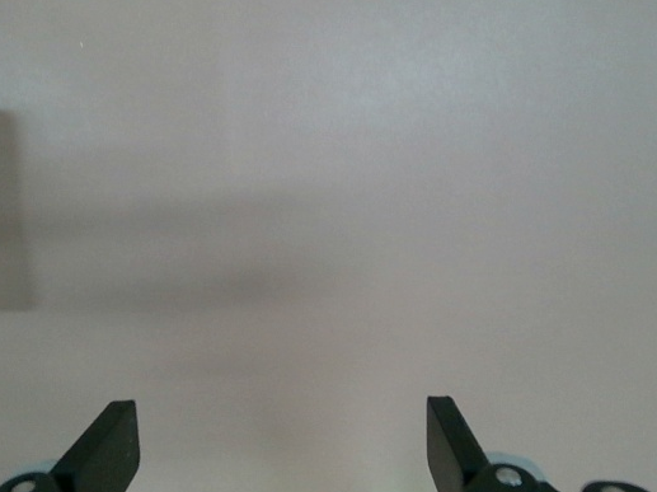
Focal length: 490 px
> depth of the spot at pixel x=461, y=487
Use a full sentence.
Looking through the camera, the spot at pixel x=461, y=487 is about 11.9 centimeters away.
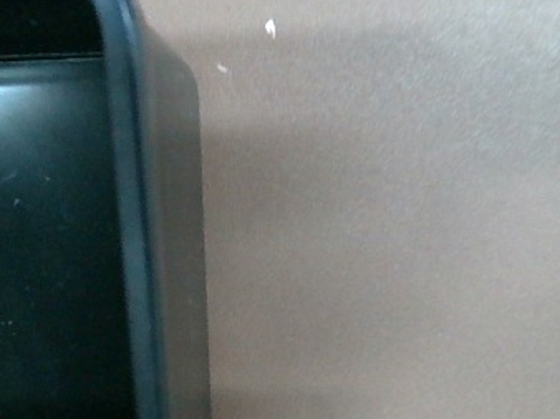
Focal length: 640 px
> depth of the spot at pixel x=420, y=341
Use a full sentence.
Looking through the camera, the spot at pixel x=420, y=341 is about 18.7 centimeters away.
